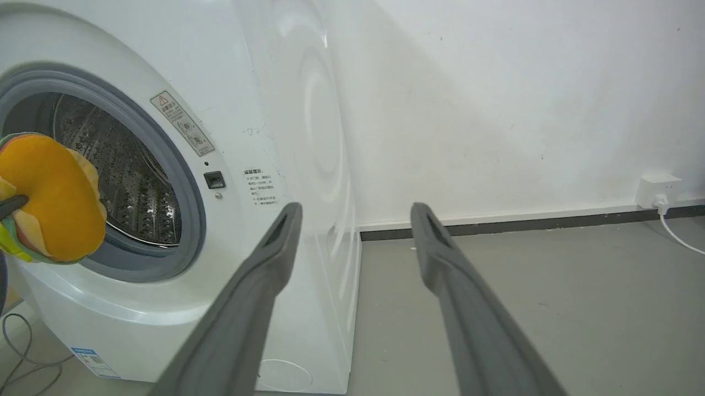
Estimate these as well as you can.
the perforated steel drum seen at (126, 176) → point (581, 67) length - 123 centimeters
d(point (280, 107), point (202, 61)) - 9 centimeters
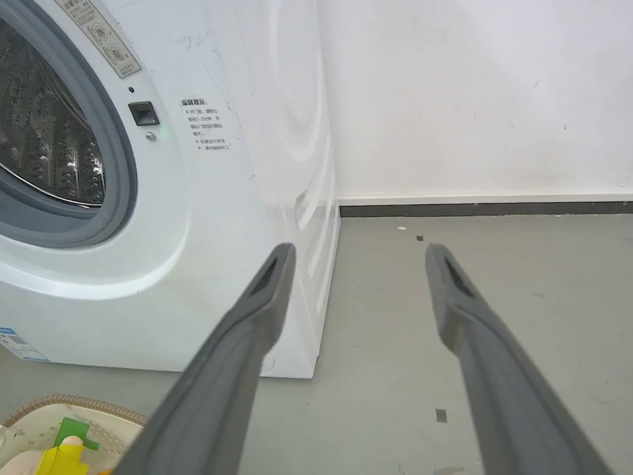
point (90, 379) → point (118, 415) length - 30 centimeters
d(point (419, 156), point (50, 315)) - 81 centimeters
